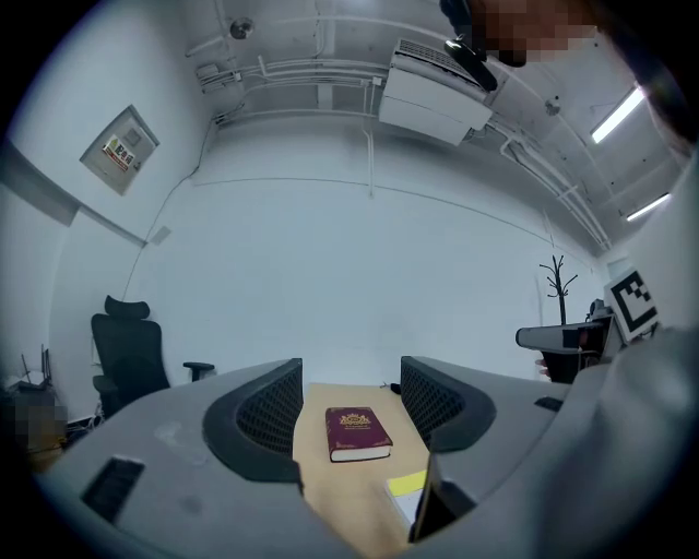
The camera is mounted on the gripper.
How far is the spot at (446, 330) from me, looking through this camera? No need to be exact.
Answer: 38 in
farther from camera: the spot at (475, 177) than the spot at (423, 329)?
Answer: Yes
Calculate the distance from the spot at (374, 363) to the spot at (446, 330). No need to be exact.
Answer: 20 in
How distant is the spot at (475, 177) from the spot at (378, 356)? No need to be exact.
Answer: 79 in
dist the spot at (429, 162) to the spot at (258, 202)? No need to be exact.
Answer: 62 in
